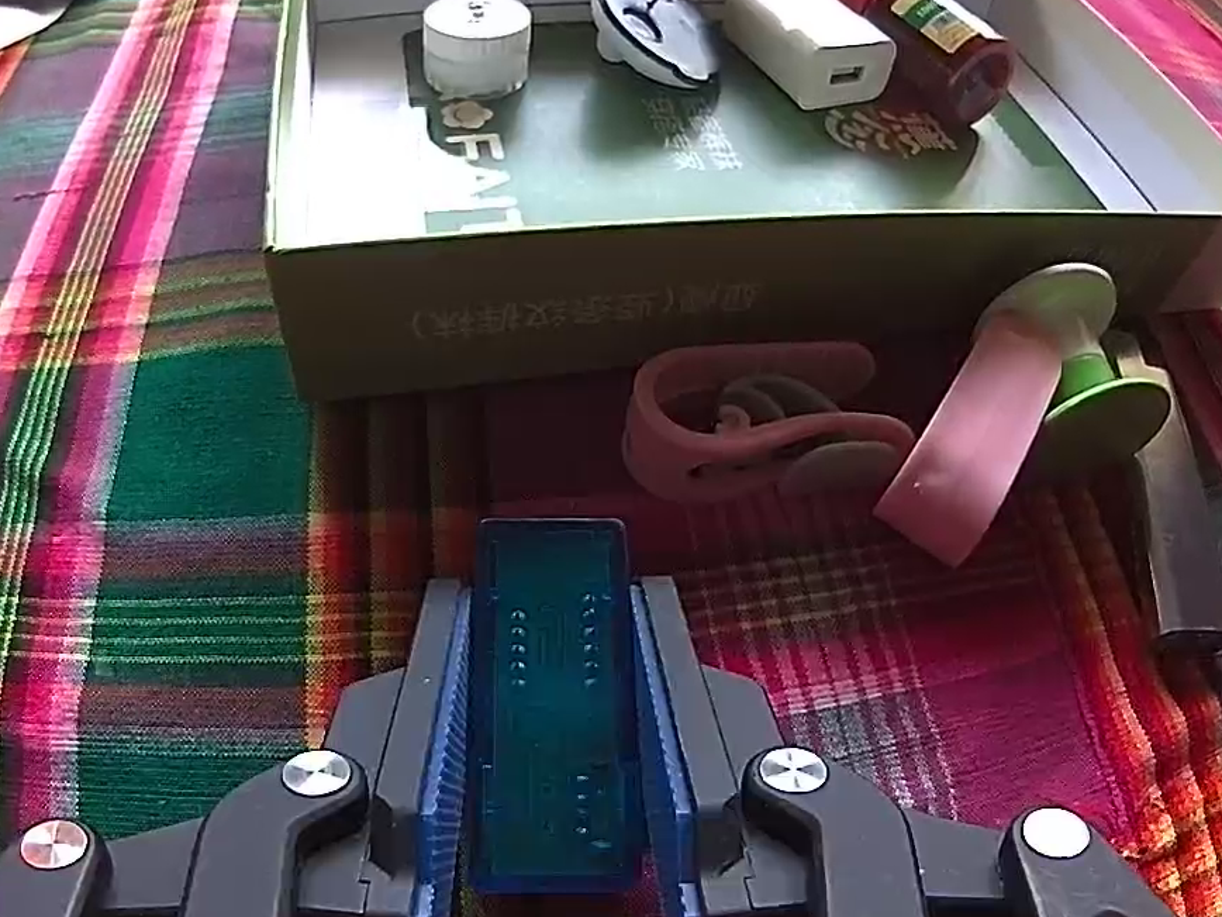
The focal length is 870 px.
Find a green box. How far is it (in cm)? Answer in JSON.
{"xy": [686, 285], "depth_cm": 13.9}
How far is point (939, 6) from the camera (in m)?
0.204
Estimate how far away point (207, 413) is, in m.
0.150
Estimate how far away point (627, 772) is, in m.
0.104
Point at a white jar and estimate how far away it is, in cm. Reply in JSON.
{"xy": [477, 41], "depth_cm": 19.6}
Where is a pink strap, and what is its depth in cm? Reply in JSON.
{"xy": [742, 437], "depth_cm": 13.1}
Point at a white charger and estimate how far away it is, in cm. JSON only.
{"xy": [808, 41], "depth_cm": 20.3}
